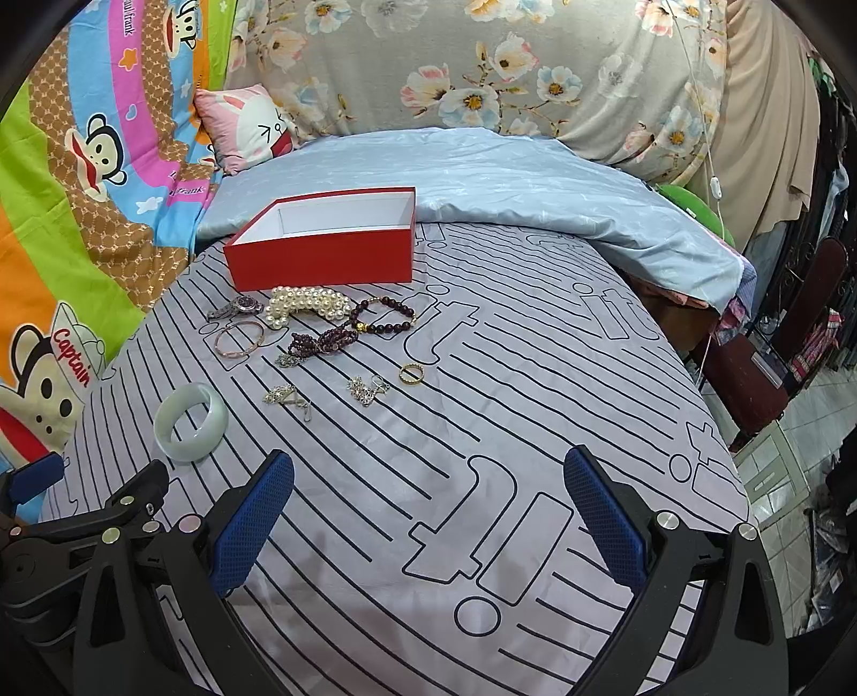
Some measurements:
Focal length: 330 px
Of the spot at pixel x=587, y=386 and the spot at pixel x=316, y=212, the spot at pixel x=316, y=212 is higher.
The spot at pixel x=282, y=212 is 0.039 meters above the bed.
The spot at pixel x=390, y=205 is 0.033 meters above the bed.
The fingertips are 0.083 meters off the bed.
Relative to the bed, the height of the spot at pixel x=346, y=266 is 0.024 meters.
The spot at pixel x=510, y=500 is 0.000 meters above the bed.
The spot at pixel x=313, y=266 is 0.027 meters above the bed.
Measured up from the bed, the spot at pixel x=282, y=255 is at 0.044 meters.
